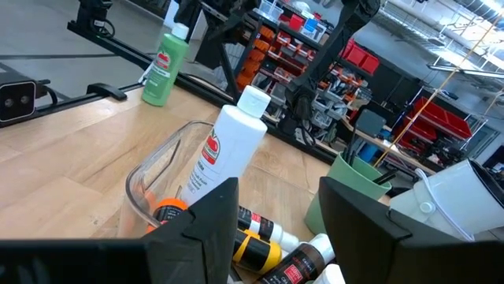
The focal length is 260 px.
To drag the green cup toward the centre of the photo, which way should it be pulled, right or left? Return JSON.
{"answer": "left"}
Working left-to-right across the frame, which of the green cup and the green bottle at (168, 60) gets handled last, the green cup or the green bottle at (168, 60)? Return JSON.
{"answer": "the green cup"}
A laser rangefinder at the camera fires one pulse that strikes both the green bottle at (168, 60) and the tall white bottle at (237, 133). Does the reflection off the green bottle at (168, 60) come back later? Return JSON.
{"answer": "yes"}
